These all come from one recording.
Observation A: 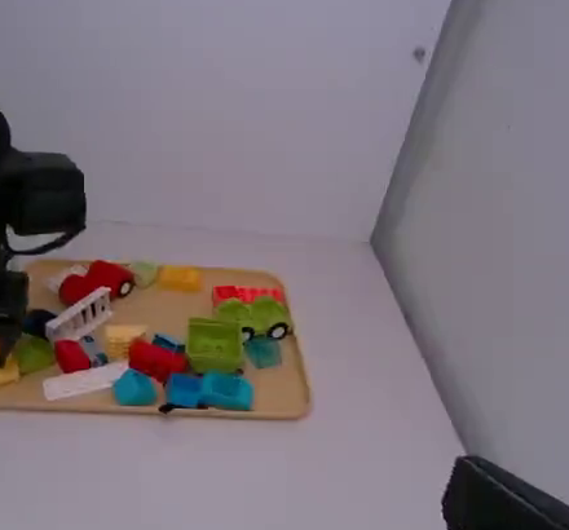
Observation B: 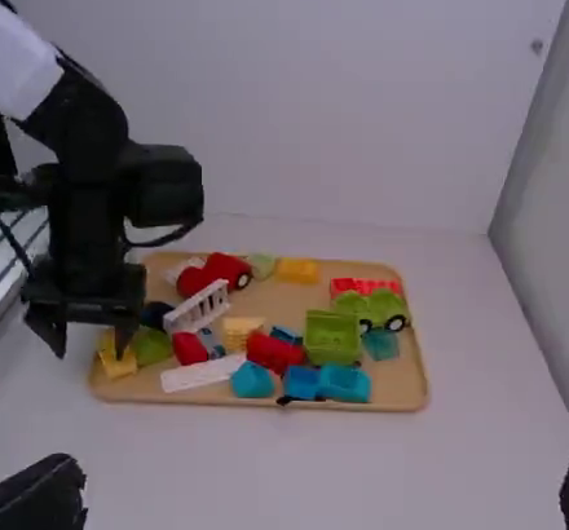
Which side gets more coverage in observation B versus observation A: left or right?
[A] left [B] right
A
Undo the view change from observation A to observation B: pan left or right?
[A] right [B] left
A
